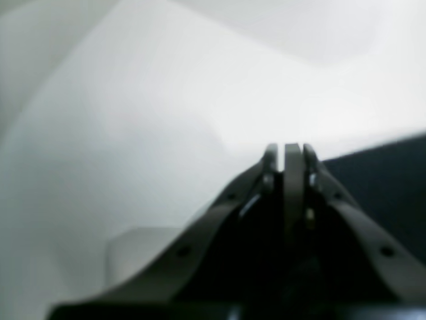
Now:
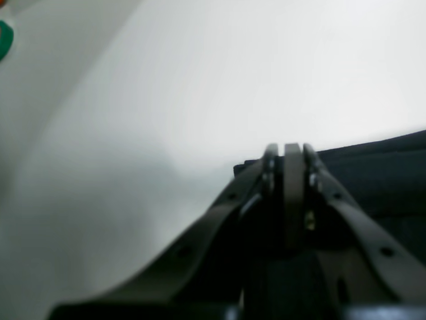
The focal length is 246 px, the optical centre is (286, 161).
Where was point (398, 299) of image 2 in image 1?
on the gripper
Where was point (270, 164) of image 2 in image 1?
on the gripper
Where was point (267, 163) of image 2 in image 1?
on the gripper
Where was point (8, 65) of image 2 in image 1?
out of view
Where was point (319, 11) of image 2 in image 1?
[328, 119]
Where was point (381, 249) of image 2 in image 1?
on the gripper
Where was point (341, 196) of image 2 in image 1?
on the gripper
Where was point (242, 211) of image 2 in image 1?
on the gripper
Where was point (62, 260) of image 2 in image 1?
out of view
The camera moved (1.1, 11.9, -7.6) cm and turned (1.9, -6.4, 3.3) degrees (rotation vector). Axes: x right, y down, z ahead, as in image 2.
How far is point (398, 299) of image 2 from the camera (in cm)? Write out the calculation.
Match in image 1: it moves with the camera, so can't triangulate
Depth by eye ~ 4.8 cm
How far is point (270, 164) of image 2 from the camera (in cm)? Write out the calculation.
Match in image 1: it moves with the camera, so can't triangulate
Depth by eye ~ 10.4 cm
